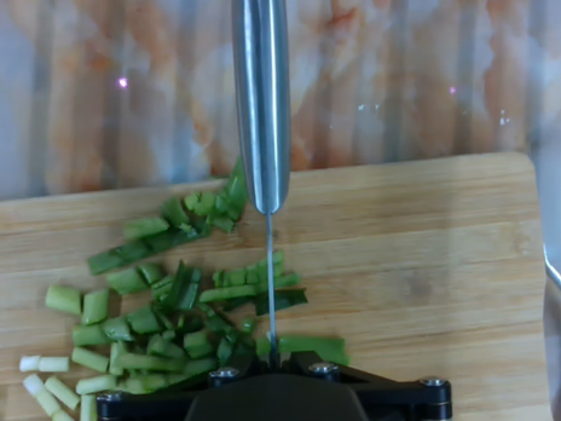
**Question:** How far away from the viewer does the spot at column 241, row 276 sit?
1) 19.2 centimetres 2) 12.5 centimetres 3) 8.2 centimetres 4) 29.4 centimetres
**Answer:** 4)

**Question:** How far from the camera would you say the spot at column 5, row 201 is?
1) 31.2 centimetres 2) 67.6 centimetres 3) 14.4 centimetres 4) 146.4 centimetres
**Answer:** 1)

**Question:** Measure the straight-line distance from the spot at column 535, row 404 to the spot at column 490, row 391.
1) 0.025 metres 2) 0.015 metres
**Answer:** 1)

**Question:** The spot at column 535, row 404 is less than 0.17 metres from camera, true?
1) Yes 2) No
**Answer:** 2)

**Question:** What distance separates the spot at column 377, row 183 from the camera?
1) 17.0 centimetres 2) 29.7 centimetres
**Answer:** 2)

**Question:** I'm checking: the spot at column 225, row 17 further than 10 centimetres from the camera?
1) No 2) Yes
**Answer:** 2)

